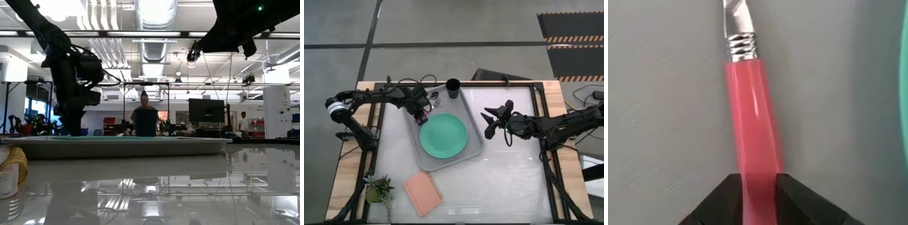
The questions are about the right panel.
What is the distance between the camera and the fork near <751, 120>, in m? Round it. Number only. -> 0.12
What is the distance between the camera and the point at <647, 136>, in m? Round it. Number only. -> 0.12
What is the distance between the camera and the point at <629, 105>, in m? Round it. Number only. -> 0.12
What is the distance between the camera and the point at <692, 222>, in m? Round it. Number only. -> 0.07
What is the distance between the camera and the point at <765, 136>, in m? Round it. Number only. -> 0.12
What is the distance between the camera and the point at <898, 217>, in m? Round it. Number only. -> 0.13
